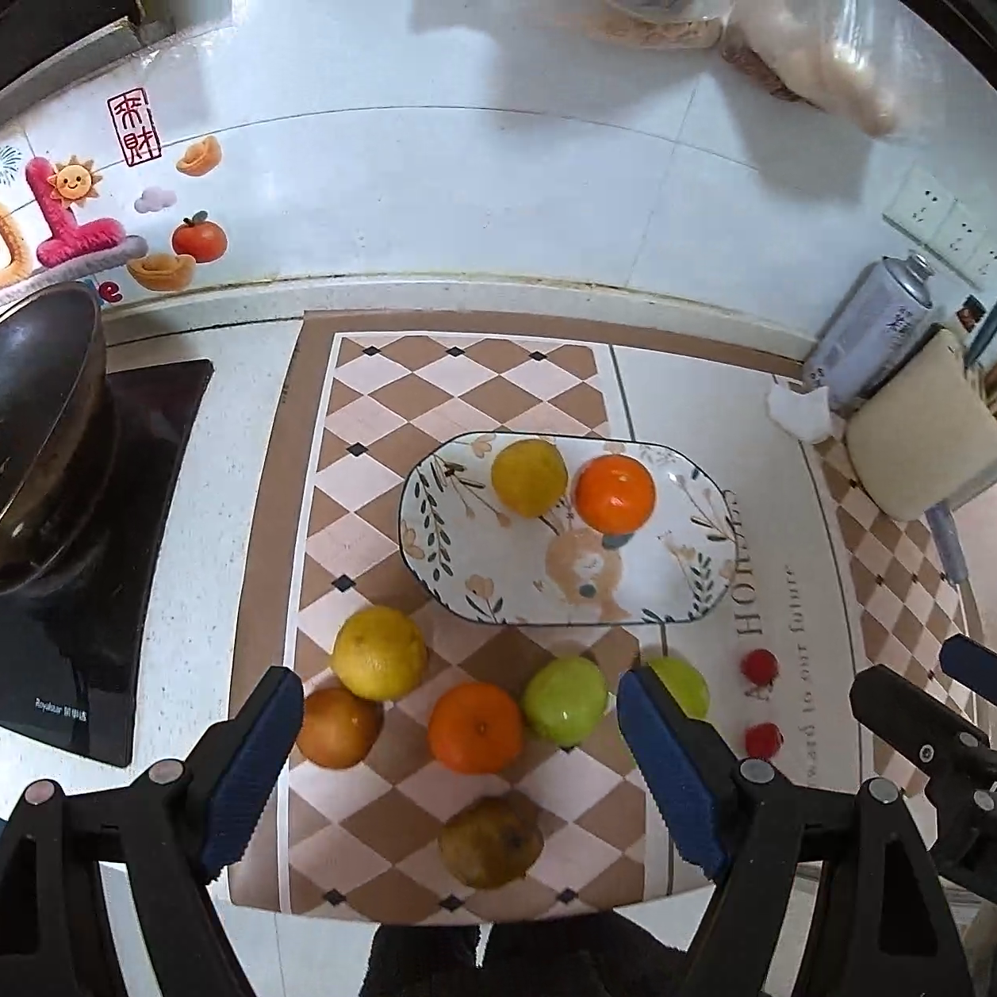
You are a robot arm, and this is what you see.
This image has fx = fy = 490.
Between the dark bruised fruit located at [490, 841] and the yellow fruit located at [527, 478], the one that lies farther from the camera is the yellow fruit.
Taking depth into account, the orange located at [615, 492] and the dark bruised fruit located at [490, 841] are 25.4 cm apart.
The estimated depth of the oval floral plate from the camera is 36.2 cm.
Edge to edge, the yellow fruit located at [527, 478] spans 5.6 cm.
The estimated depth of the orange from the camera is 34.5 cm.
